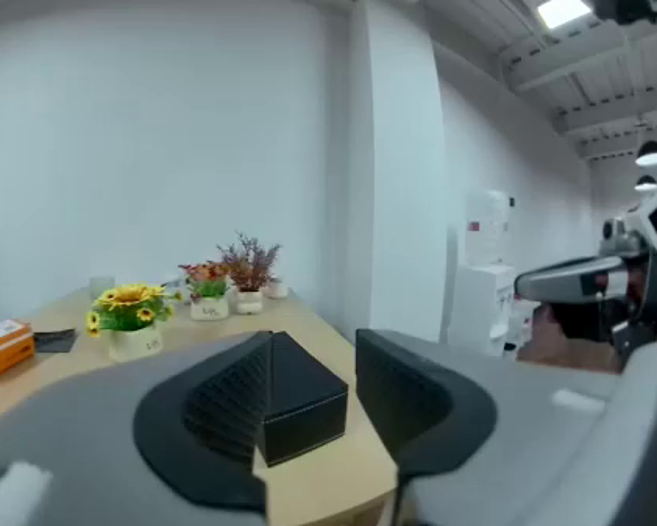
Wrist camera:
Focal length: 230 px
<question>Which one's nearer, point 309,38 or the box at 297,390?</question>
<answer>the box at 297,390</answer>
<question>Which object has the greater depth, point 534,264 or point 362,203?</question>
<answer>point 534,264</answer>
<question>What depth does the camera see point 287,145 at? (Unit: cm)</question>
<answer>110cm</answer>
<question>Farther one, point 361,245 or point 468,47?</question>
<answer>point 468,47</answer>
